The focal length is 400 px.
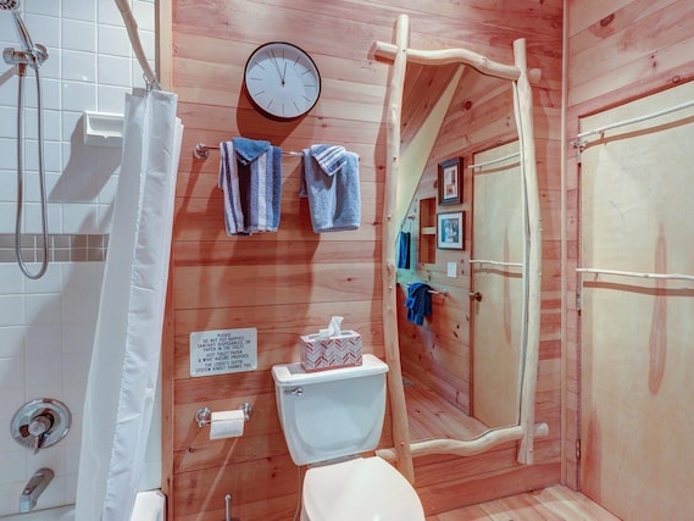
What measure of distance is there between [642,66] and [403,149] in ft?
3.39

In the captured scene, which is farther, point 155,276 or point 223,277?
point 223,277

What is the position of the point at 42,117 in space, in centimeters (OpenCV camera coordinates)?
(-100, -47, 137)

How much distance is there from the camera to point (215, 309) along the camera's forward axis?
1.57m

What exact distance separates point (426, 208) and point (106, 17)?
1380mm

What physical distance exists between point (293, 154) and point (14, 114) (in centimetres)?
92

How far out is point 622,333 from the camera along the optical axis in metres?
1.70

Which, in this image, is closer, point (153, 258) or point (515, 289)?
point (153, 258)

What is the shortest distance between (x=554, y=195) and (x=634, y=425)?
1086 millimetres

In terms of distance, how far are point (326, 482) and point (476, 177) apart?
138 centimetres

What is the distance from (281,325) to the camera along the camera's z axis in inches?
64.5

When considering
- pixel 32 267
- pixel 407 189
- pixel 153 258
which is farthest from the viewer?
pixel 407 189

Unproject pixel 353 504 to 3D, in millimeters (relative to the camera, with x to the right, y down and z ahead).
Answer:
(21, 759, 1253)

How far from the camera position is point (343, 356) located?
5.07 feet

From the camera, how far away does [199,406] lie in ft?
5.10

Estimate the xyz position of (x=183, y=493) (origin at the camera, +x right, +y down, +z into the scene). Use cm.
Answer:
(-61, 87, 154)

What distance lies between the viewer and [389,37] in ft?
5.66

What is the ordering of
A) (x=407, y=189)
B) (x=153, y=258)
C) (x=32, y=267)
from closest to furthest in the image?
(x=153, y=258) → (x=32, y=267) → (x=407, y=189)

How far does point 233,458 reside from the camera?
1588 mm

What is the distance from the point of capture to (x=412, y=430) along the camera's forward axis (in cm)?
175

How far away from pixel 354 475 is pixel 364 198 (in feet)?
3.48

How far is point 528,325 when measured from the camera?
1.89m
